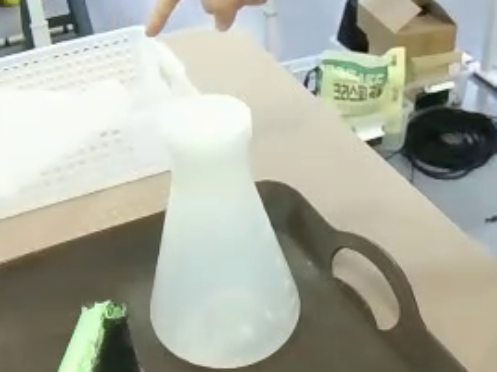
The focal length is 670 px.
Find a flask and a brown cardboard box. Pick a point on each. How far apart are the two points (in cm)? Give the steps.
Flask: pixel (223, 295), depth ≈ 39.9 cm
Brown cardboard box: pixel (412, 24), depth ≈ 205.6 cm
Difference across the image ≈ 61.2 cm
Depth difference = 205.6 - 39.9 = 165.7 cm
Straight-line distance = √(difference across the image² + depth difference²) = √(61.2² + 165.7²) = 176.6 cm
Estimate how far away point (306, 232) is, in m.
0.537
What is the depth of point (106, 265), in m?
0.510
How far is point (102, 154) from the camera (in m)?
0.589
